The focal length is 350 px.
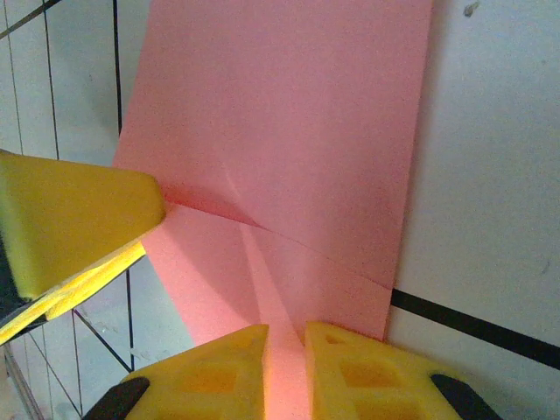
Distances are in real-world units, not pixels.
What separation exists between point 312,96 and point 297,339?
2.59 inches

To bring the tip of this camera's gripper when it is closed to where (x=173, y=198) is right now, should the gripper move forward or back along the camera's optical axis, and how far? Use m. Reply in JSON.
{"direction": "forward", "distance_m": 0.039}

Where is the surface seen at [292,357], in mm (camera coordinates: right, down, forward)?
(4, 42, 100)

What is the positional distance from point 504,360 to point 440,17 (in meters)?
0.064

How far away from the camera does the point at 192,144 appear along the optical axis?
0.121 m

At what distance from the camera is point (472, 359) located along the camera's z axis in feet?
0.221

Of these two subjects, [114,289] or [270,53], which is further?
[114,289]

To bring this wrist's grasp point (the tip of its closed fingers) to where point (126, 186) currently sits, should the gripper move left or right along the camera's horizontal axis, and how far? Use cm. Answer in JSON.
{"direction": "left", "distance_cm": 4.4}

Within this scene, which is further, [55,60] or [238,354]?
[55,60]

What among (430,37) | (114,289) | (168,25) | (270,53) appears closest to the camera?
(430,37)

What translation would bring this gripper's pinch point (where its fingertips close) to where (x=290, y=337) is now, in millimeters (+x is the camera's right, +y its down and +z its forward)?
(1, 1, 7)

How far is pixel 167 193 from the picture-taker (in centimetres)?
13.5

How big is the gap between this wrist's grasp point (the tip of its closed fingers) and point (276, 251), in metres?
0.025

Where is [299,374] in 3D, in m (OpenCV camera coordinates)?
(0.006, 0.046, 0.099)

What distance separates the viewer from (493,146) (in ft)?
0.197

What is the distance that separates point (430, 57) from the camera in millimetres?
65

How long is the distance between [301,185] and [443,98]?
0.039m

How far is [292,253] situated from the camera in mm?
96

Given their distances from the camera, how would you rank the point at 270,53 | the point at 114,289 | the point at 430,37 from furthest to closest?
the point at 114,289
the point at 270,53
the point at 430,37

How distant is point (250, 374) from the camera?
0.065 metres

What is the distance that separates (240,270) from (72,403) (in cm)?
29.0

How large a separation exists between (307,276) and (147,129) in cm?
9.3

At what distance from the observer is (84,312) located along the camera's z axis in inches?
9.34

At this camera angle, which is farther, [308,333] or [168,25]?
[168,25]

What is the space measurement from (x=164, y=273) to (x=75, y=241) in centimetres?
6.0

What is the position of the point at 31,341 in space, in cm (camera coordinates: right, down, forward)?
(-28.0, 14.4, 38.6)

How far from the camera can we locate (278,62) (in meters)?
0.090
